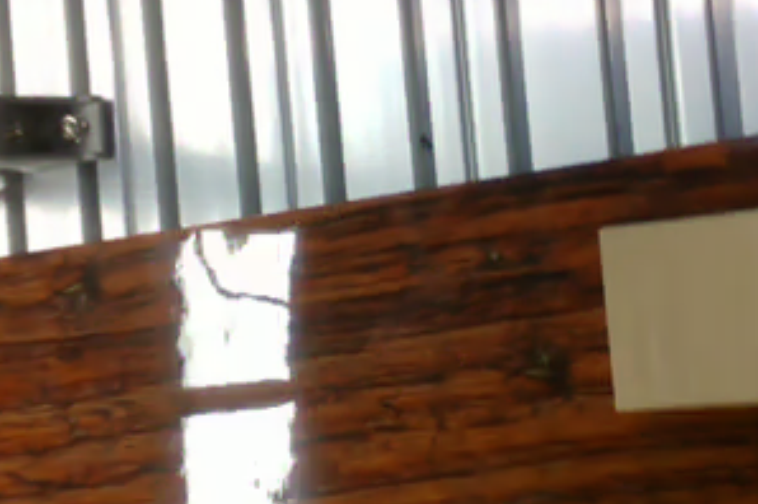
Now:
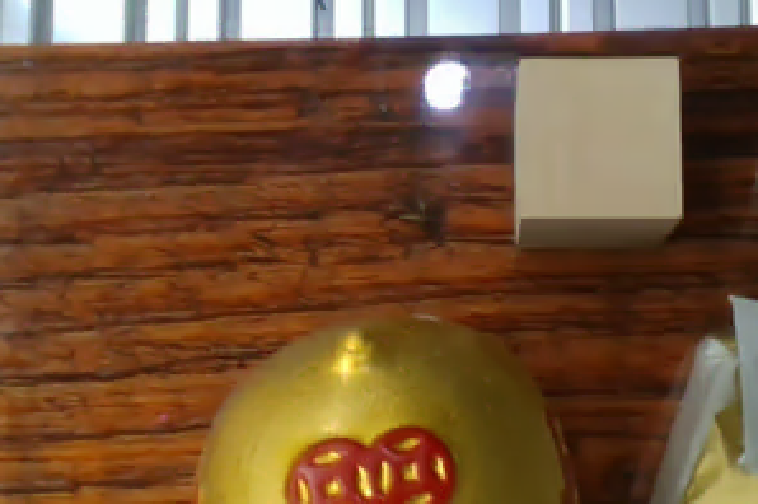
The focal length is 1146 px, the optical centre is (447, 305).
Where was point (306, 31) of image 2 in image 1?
[408, 179]
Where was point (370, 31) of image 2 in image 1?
[472, 172]
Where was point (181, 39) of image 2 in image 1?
[292, 207]
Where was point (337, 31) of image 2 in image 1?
[438, 177]
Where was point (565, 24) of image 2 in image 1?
[685, 132]
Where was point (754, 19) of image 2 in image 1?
out of view
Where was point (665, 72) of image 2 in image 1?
out of view
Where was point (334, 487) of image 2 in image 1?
out of view
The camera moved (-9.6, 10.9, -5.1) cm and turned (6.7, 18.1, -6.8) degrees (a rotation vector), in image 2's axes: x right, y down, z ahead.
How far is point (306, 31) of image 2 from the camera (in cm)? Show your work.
Match in image 1: (408, 179)
Lens distortion: small
Without the rotation = (408, 179) rotated by (-6.7, -18.1, 6.8) degrees = (39, 284)
Parallax in x = 39 - 306 = -267 px
Pixels from centre = 39 - 447 = -408 px
Depth = (focal length * move right - pixels from centre * move ahead) / parallax = (1146 * (-9.6) - (-408) * (-5.1)) / (-267) = (-11001.6 - 2080.8) / (-267) = -13082.4 / (-267) = 49.0 cm
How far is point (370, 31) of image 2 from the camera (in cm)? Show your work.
Match in image 1: (472, 172)
Lens distortion: small
Without the rotation = (472, 172) rotated by (-6.7, -18.1, 6.8) degrees = (110, 286)
Parallax in x = 110 - 370 = -260 px
Pixels from centre = 110 - 447 = -337 px
Depth = (focal length * move right - pixels from centre * move ahead) / parallax = (1146 * (-9.6) - (-337) * (-5.1)) / (-260) = (-11001.6 - 1718.7) / (-260) = -12720.3 / (-260) = 48.9 cm
